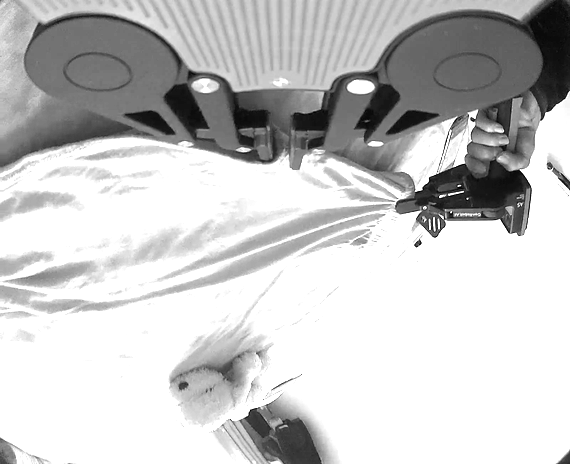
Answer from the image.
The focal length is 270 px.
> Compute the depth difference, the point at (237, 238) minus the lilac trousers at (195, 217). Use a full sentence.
Depth-wise, the point at (237, 238) exceeds the lilac trousers at (195, 217) by 1.6 inches.
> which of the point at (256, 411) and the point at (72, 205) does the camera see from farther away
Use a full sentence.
Out of the point at (256, 411) and the point at (72, 205), the one further from the camera is the point at (256, 411).
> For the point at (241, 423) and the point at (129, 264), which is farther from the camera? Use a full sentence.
Given the point at (241, 423) and the point at (129, 264), the farther one from the lens is the point at (241, 423).
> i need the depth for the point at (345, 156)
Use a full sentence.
The estimated depth of the point at (345, 156) from the camera is 9.1 inches.
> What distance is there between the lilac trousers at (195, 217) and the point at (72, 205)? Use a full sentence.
The point at (72, 205) lies at a distance from the lilac trousers at (195, 217) of about 3.6 inches.
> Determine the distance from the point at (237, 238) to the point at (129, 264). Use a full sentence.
Measured point to point, the point at (237, 238) and the point at (129, 264) are 3.7 inches apart.
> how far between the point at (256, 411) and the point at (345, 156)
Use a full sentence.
The point at (256, 411) and the point at (345, 156) are 105.9 inches apart.
